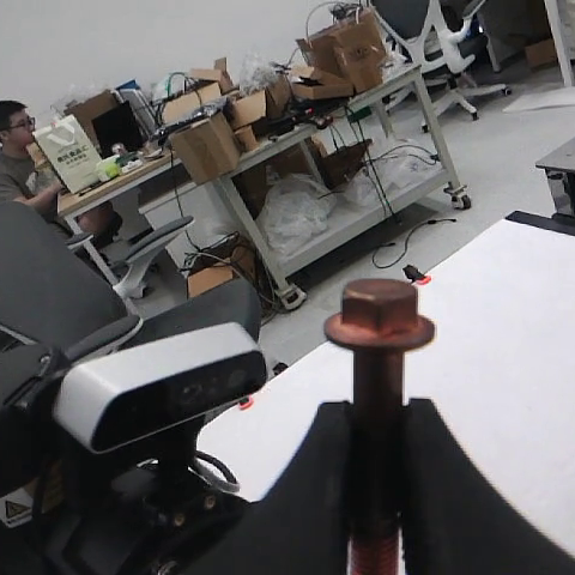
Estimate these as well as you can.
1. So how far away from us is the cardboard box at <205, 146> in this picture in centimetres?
211.3 cm
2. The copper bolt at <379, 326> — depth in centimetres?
9.4 cm
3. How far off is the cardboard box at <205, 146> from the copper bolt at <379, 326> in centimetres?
214.8 cm
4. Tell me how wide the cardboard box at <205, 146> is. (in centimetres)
20.1 cm
